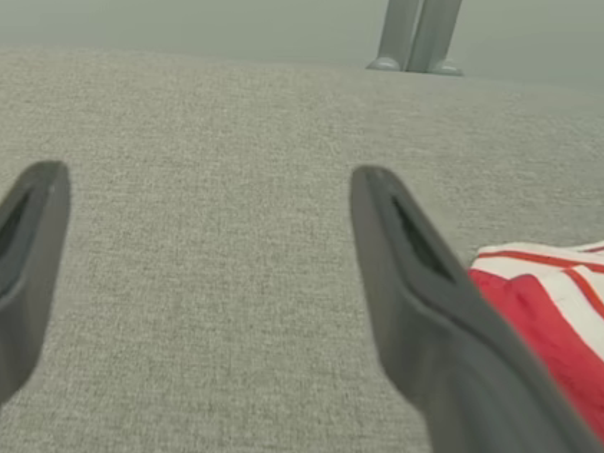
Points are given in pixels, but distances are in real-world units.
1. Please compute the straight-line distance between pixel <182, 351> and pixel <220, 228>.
approx. 67 mm
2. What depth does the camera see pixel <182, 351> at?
approx. 241 mm
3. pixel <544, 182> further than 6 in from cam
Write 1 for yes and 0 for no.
1
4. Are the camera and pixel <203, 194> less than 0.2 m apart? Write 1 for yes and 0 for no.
0
